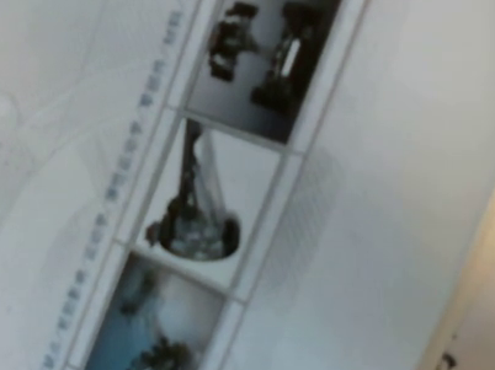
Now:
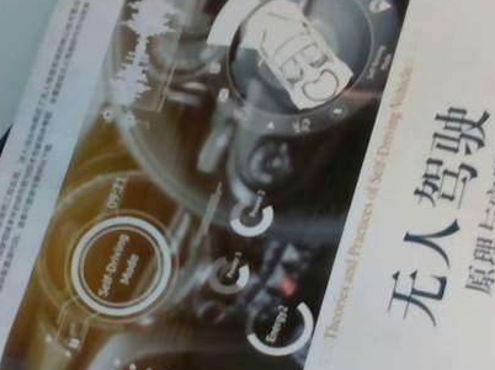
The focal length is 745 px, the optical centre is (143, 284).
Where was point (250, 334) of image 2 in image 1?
out of view
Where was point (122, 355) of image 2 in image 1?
out of view
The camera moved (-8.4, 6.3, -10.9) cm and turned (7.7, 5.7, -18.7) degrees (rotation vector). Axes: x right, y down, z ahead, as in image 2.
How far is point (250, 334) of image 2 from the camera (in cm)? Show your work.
Match in image 1: out of view, so can't triangulate
Depth ≈ 25.0 cm
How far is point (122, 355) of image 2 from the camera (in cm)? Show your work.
Match in image 1: out of view, so can't triangulate
Depth ≈ 26.5 cm
